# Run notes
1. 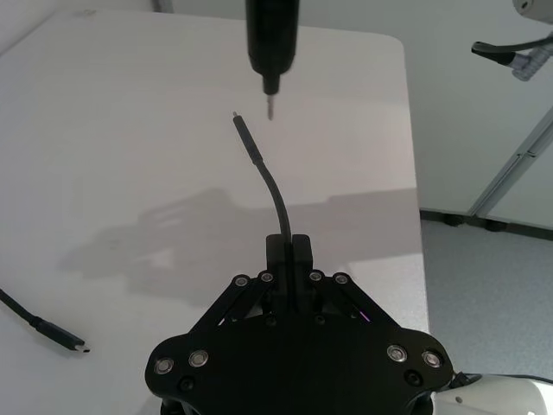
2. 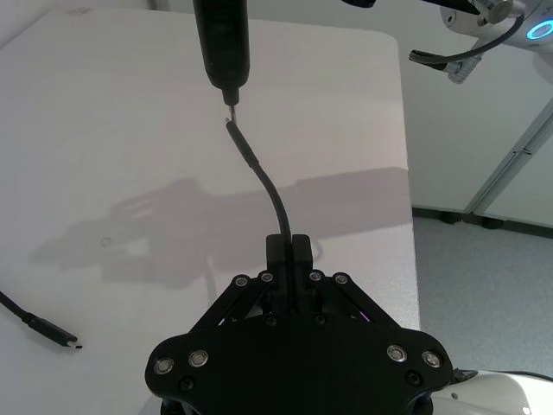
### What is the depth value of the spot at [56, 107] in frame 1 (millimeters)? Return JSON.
{"value_mm": 352}

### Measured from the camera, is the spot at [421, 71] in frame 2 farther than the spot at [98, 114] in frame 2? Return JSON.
{"value": true}

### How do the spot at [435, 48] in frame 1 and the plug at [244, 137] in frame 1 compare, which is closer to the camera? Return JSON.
{"value": "plug at [244, 137] in frame 1"}

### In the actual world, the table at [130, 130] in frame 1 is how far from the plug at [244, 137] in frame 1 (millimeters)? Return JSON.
{"value_mm": 114}

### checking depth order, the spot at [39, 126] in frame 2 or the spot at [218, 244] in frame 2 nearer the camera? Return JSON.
{"value": "spot at [218, 244] in frame 2"}

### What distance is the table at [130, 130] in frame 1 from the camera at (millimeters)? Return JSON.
{"value_mm": 334}

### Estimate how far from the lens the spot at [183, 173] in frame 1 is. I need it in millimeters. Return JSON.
{"value_mm": 302}

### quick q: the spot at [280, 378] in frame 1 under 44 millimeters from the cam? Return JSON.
{"value": false}

